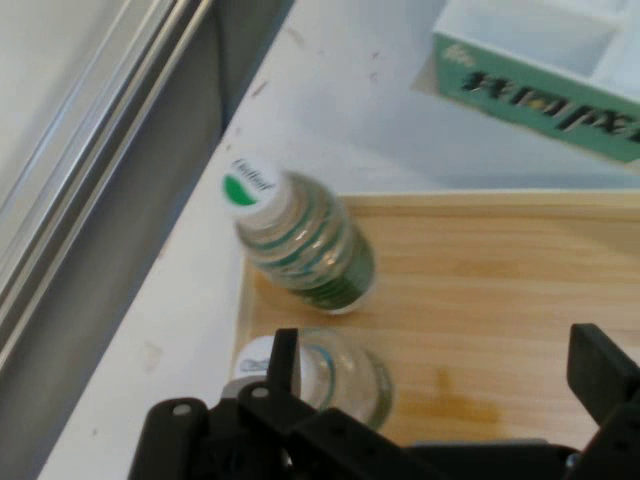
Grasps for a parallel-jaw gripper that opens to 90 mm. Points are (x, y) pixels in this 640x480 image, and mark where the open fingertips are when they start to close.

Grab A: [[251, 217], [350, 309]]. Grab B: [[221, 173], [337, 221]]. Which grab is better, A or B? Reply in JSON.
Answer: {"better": "B", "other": "finger_hits_object"}

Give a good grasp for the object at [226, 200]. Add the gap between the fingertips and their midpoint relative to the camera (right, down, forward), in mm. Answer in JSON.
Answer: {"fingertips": [[226, 262], [316, 159]], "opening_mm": 68, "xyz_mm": [-24, -14, 302]}

